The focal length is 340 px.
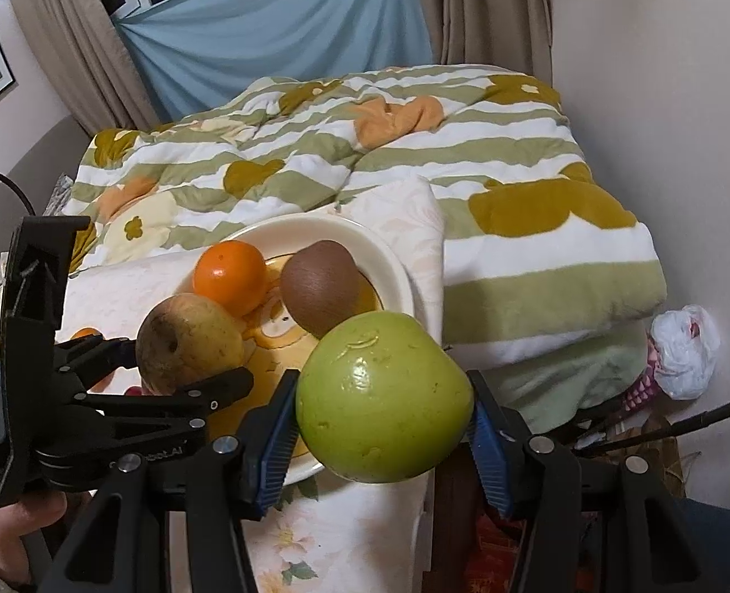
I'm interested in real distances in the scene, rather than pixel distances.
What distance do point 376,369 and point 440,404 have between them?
0.019 metres

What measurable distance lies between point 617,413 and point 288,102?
1249mm

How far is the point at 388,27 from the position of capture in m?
1.048

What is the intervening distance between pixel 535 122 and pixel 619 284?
47.1 cm

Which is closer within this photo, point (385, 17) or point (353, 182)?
point (353, 182)

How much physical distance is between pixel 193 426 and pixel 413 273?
0.165m

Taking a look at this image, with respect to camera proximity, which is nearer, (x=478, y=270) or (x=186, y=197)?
(x=478, y=270)

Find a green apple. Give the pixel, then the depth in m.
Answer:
(383, 397), 0.083 m

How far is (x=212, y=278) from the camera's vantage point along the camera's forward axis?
221mm

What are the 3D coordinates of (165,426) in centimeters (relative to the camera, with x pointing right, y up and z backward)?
(-8.4, -5.4, -11.8)

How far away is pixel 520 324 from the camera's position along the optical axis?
35.5 centimetres

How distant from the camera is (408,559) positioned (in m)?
0.130

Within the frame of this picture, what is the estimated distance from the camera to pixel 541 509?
50 millimetres

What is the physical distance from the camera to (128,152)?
86.1cm

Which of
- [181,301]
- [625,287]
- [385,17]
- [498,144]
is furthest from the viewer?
[385,17]

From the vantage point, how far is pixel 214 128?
2.940 ft

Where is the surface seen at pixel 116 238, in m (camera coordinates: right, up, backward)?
(-0.669, 0.153, -0.729)

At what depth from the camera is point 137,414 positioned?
123 millimetres
